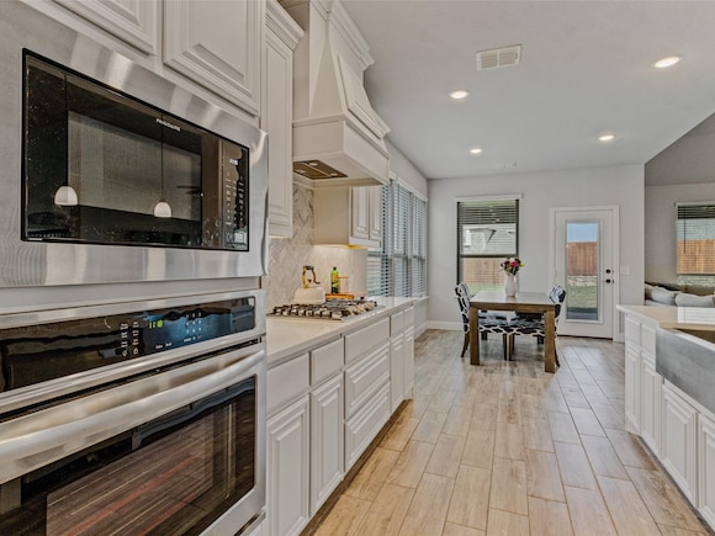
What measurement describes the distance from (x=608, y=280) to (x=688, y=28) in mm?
4612

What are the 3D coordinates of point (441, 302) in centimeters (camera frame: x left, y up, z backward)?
(-151, -62, -727)

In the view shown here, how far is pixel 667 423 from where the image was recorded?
2.24 meters

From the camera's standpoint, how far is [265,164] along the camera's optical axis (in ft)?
4.17

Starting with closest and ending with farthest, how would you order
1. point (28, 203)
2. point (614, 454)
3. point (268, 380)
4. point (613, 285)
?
point (28, 203), point (268, 380), point (614, 454), point (613, 285)

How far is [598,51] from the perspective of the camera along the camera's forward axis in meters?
2.95

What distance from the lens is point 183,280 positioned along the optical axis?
3.16 feet

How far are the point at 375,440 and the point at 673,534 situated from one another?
157cm

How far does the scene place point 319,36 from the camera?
232 centimetres

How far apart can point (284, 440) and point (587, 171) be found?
22.5 ft

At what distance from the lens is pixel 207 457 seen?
3.54ft

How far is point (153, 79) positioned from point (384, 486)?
2.17m

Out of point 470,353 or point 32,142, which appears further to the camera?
point 470,353

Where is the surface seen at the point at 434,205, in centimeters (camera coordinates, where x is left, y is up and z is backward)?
(-140, 115, -739)

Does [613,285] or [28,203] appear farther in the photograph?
[613,285]

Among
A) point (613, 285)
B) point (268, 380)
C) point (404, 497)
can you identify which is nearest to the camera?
point (268, 380)

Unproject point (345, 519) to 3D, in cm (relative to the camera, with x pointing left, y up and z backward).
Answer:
(6, -120, -192)

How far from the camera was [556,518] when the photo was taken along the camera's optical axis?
195 centimetres

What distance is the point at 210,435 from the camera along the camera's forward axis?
1.08 meters

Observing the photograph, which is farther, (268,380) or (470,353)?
(470,353)

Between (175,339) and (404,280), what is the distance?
5245 mm

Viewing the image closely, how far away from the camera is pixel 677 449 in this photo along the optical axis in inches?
83.1

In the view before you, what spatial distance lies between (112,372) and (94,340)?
8 cm
